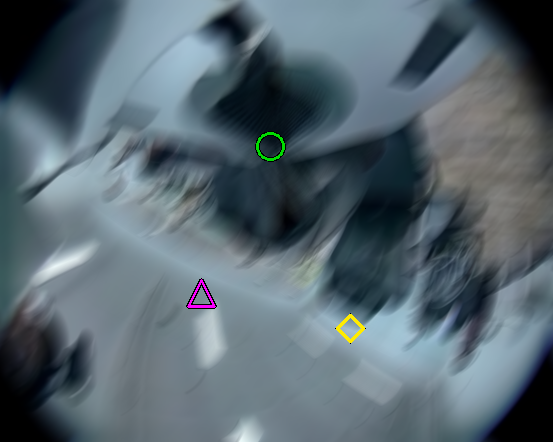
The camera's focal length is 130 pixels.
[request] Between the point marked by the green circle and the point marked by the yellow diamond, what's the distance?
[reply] About 545 cm, straight-line.
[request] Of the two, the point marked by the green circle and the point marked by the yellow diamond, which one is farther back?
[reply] The point marked by the yellow diamond is farther.
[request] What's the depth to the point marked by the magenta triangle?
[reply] 315 cm, roughly.
